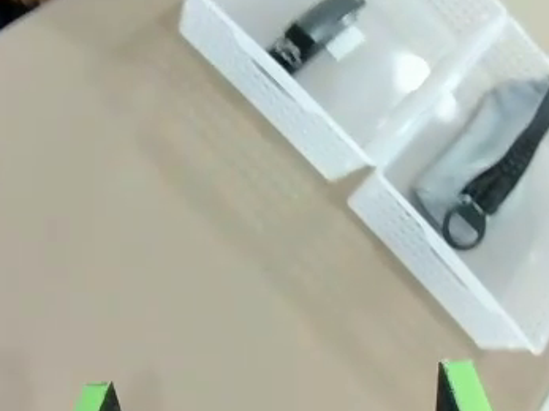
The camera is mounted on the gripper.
### What's the range from the camera to the stapler at (318, 19)? (in centimeters) Number only.
49.0

### What's the range from the camera to pixel (238, 67)? (in centimeters) Number only.
46.4

### What's the range from the camera to pixel (426, 190)? (in centimeters) Number only.
52.0

### What's the range from the camera to pixel (435, 225)? (in centimeters) Number only.
52.5

